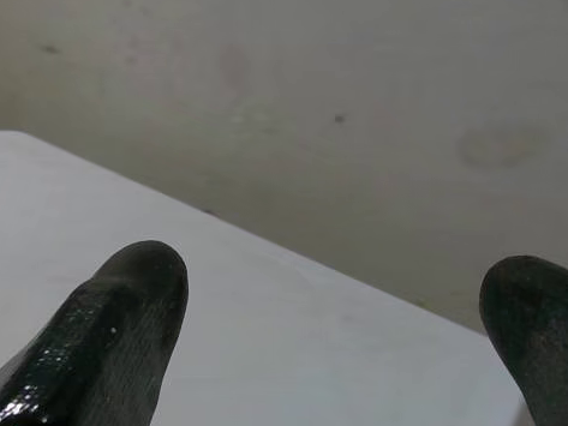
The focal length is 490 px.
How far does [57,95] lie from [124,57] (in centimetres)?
16.1

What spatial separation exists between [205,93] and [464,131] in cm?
42.4

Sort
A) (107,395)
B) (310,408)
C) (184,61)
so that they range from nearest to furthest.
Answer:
(107,395) → (310,408) → (184,61)

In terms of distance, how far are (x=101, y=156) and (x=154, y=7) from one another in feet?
0.857

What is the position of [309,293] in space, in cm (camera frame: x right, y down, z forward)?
(2.2, 6.8, 41.1)

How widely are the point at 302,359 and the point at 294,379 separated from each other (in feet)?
0.074

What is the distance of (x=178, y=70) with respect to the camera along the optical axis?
2.536 feet

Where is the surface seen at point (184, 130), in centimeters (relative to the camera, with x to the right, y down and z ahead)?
(-15.9, -13.3, 78.4)

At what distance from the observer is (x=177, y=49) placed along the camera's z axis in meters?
0.769

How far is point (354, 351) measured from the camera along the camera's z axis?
345 mm

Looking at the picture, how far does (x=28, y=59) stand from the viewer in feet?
2.903

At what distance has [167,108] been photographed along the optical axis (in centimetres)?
78.9

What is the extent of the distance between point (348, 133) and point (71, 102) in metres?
0.546

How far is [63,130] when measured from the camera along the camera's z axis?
876 millimetres

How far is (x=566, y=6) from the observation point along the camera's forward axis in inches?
16.14

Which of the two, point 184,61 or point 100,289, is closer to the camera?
point 100,289

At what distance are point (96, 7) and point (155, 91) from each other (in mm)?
170

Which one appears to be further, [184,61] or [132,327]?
[184,61]

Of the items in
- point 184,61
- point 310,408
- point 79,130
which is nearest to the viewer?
point 310,408

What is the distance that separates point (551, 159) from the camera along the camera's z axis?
0.437 meters

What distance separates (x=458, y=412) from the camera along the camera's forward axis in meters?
0.299

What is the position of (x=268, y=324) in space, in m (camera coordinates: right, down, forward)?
(-0.011, 0.084, 0.362)

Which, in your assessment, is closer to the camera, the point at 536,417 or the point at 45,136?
the point at 536,417
